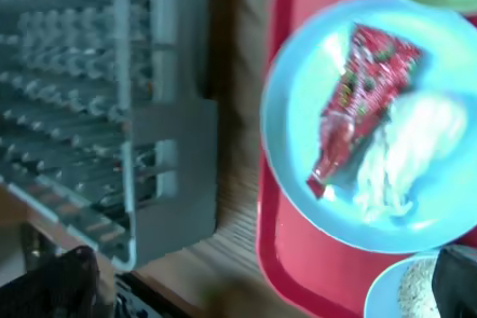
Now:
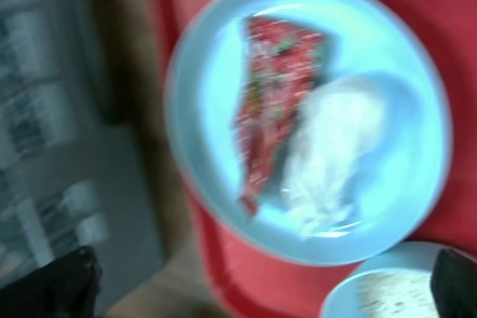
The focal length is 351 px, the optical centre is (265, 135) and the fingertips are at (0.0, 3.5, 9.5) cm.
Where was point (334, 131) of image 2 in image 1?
[416, 130]
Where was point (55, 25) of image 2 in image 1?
[184, 6]
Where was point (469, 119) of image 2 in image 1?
out of view
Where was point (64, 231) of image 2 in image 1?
[149, 176]
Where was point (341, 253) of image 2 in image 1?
[392, 244]
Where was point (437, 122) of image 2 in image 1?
out of view
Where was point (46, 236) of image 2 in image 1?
[135, 177]
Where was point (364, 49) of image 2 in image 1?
[455, 69]
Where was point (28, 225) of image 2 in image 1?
[126, 164]
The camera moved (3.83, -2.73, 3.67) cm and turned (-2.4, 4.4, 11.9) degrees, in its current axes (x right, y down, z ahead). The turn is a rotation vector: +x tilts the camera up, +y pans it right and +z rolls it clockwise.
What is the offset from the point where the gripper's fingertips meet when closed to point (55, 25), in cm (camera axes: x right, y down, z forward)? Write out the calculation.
Match in image 1: (184, 6)
Lens distortion: small
Corrected for the turn = (184, 6) rotated by (2.4, -4.4, -11.9) degrees = (126, 9)
Disparity in x = 126 − 55 = 71 px
Pixels from centre = 126 − 265 = -139 px
Depth = (focal length × move right − pixels from centre × move ahead) / disparity = (351 × 3.83 − (-139) × 3.67) / 71 = (1344.33 − (-510.13)) / 71 = 1854.46 / 71 = 26.1 cm
Right of the camera ≈ -15.8 cm
Down from the camera ≈ -8.3 cm
Offset = (right, down, depth) − fingertips = (-15.8, -8.3, 26.1) − (0.0, 3.5, 9.5) = (-15.8, -11.8, 16.6) cm
Between the fingers? no
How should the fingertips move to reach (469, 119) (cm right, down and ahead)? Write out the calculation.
Match in image 1: out of view, so can't triangulate
Depth by eye ≈ 18.2 cm
Right of the camera = (x − centre x) × depth / focal length = (469 − 265) × 18.2 / 351 = 10.6 cm
Down from the camera = (y − centre y) × depth / focal length = (119 − 135) × 18.2 / 351 = -0.8 cm
Offset = (right, down, depth) − fingertips = (10.6, -0.8, 18.2) − (0.0, 3.5, 9.5) = (10.6, -4.3, 8.7) cm
Between the fingers? no
